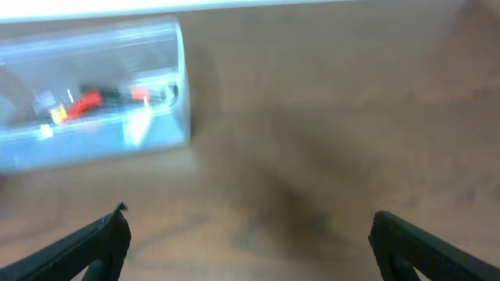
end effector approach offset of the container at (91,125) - 21.4 cm.
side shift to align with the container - 19.3 cm left.
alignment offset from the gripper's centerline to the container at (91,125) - 19.3 cm left, 4.1 cm down.
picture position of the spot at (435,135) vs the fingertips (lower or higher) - Higher.
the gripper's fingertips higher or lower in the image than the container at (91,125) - Lower.
